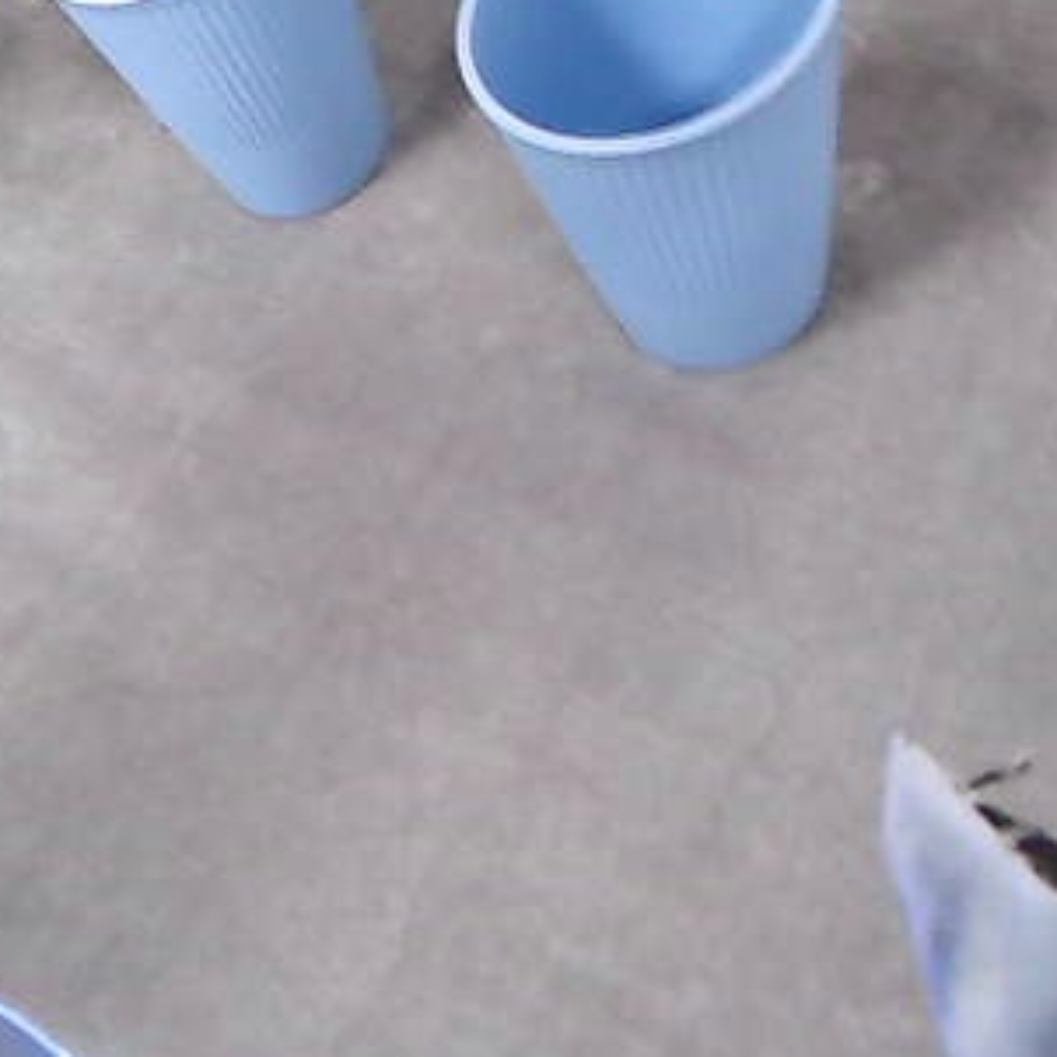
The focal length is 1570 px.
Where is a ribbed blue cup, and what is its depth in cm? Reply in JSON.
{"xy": [645, 26], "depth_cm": 38.6}
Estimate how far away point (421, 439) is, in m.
0.436
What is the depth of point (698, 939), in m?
0.350
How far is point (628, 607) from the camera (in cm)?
39.2
